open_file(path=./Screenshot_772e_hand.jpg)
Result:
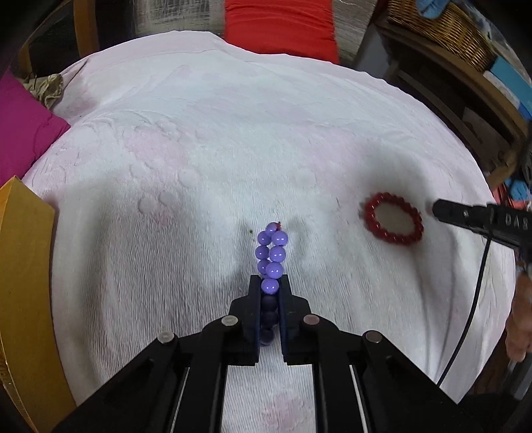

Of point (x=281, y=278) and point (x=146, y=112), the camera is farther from point (x=146, y=112).
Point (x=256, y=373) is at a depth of 0.10 meters.
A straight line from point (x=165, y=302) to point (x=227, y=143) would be 0.14 meters long.
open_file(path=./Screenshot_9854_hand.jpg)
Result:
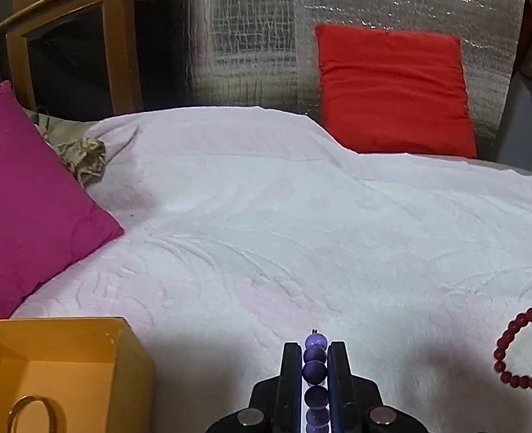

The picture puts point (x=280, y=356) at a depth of 0.25 meters.
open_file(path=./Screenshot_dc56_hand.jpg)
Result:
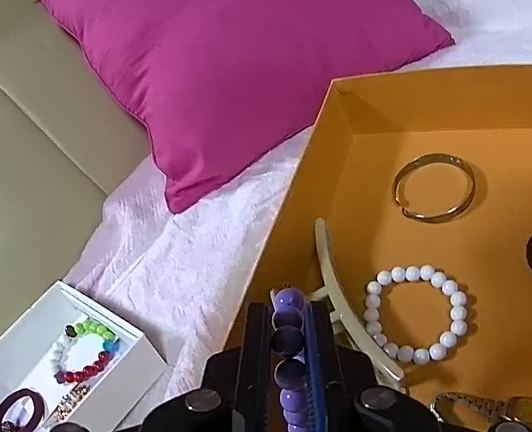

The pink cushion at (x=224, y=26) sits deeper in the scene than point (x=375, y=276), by 0.09 meters.
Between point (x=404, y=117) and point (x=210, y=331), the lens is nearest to point (x=210, y=331).
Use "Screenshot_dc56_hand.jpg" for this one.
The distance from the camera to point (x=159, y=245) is 0.39 meters.
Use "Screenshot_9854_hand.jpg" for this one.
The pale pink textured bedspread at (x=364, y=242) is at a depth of 0.38 meters.
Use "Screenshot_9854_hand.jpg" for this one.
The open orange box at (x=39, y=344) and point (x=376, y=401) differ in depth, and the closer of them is point (x=376, y=401).
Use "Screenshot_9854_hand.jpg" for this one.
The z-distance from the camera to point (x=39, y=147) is 0.40 meters.
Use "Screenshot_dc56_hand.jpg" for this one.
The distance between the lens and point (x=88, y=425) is 0.25 meters.
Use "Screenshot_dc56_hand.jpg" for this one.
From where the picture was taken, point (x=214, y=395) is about 0.08 meters away.
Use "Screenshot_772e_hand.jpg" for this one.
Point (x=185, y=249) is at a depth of 0.13 meters.
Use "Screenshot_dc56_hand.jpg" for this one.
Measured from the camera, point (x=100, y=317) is 0.32 meters away.
